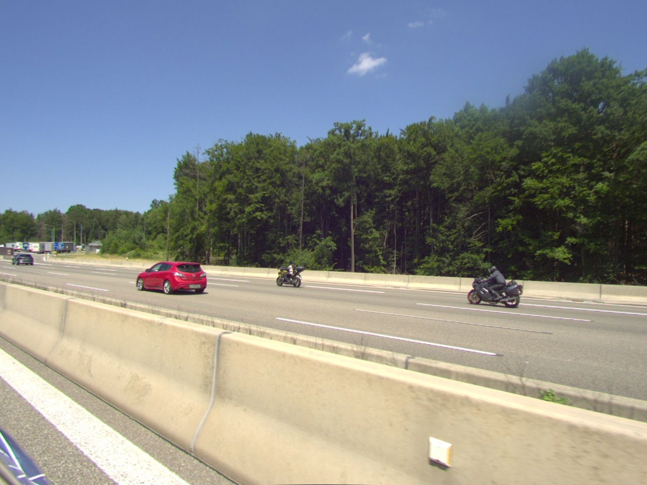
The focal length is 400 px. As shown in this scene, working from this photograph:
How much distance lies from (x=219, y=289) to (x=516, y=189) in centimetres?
3836

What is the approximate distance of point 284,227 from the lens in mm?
77877

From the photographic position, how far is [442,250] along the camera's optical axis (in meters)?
58.5

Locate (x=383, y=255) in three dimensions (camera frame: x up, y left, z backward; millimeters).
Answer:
(-2157, -9990, -67690)

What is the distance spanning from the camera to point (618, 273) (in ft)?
130

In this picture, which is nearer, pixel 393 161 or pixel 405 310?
pixel 405 310

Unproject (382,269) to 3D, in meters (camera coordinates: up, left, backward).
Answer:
(-4.15, -9.33, -64.28)

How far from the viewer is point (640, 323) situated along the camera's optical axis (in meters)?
12.3

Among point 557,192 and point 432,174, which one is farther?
point 432,174

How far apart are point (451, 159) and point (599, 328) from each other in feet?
133

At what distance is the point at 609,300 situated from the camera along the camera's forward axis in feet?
63.3

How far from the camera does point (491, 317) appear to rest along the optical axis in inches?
510

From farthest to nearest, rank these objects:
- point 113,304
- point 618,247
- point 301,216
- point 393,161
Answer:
point 301,216 → point 393,161 → point 618,247 → point 113,304

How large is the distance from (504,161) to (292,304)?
126 feet

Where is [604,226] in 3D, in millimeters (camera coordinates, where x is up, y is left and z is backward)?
(1564, -28889, -41469)

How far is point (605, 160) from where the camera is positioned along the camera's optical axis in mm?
39765

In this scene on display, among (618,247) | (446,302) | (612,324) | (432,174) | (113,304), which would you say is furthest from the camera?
(432,174)

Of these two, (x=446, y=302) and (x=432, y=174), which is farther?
(x=432, y=174)

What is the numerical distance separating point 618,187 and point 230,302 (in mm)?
47595

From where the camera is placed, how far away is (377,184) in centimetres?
7666

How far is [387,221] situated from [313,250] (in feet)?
48.7

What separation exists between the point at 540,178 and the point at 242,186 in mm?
51358

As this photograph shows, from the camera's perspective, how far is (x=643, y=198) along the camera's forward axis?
131 feet
